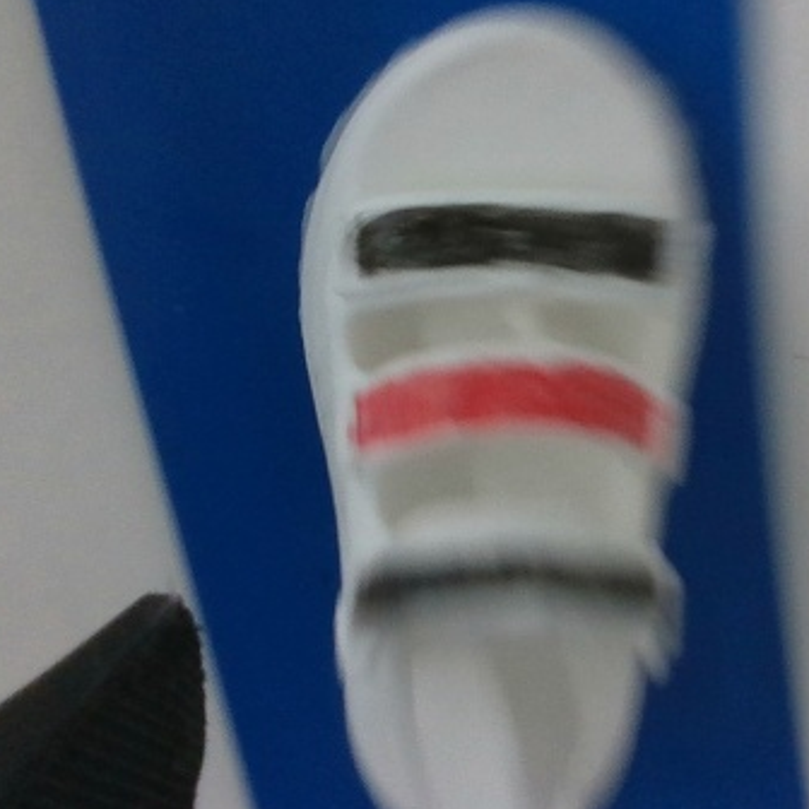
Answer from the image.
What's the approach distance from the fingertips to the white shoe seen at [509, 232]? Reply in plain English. The gripper's remaining advance to be level with the white shoe is 2.4 in.
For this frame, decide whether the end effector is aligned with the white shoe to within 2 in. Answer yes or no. yes
